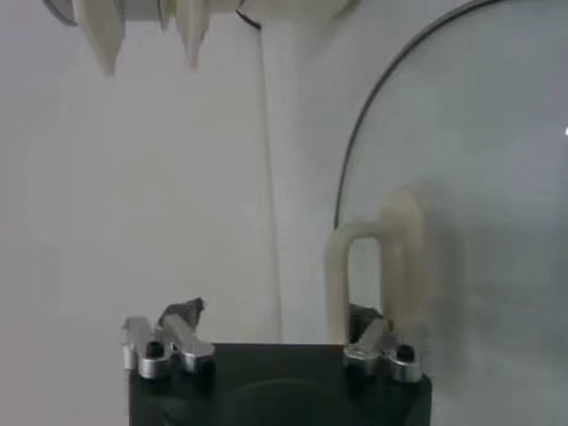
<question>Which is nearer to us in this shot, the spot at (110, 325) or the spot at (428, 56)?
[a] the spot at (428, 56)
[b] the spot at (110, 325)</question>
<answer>a</answer>
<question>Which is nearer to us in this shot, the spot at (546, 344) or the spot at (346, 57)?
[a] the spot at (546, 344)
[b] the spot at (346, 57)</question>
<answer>a</answer>
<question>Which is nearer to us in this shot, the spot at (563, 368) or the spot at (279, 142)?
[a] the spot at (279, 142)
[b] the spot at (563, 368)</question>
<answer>b</answer>
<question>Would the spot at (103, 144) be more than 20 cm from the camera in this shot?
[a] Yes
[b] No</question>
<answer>a</answer>
